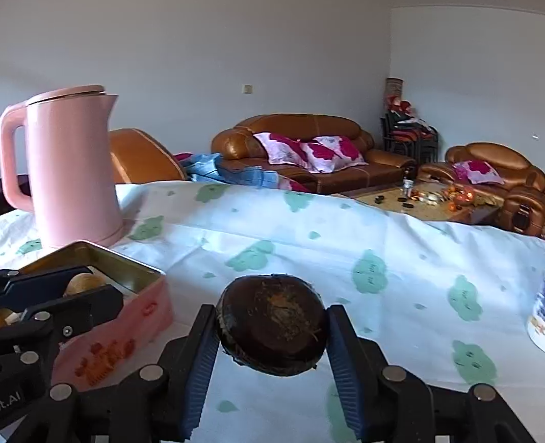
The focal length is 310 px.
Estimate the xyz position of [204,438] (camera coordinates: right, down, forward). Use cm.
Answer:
(-4.3, 13.6, 15.9)

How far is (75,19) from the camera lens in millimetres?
1700

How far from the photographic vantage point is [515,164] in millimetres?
2733

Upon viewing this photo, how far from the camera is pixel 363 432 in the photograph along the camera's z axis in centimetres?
5.9

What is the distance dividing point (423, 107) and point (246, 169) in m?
3.424

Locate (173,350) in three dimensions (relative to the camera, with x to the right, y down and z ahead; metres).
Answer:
(-0.031, 0.040, 0.088)

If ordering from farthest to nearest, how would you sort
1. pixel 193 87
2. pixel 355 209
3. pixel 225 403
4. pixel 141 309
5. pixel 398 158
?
pixel 398 158 → pixel 193 87 → pixel 355 209 → pixel 141 309 → pixel 225 403

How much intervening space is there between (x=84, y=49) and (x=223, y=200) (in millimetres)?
2371

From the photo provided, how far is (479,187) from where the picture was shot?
259.1 cm

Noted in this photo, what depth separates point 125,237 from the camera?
1.428ft

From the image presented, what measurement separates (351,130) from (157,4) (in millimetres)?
2518

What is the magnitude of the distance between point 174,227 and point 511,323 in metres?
0.459

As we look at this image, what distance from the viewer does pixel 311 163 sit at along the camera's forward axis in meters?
2.634

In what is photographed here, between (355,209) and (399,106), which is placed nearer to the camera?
(355,209)

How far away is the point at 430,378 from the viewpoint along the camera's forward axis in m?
0.204

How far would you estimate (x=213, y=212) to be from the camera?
0.445 m

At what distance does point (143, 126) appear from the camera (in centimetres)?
235.7

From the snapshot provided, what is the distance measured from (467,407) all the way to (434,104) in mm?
4597

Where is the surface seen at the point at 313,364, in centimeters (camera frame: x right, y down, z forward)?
(1.4, 5.0, 10.1)

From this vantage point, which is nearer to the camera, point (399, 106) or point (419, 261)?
point (419, 261)

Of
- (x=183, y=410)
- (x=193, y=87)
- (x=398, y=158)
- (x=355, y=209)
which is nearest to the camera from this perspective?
(x=183, y=410)

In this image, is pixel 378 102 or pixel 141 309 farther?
pixel 378 102

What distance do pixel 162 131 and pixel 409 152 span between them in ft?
9.616
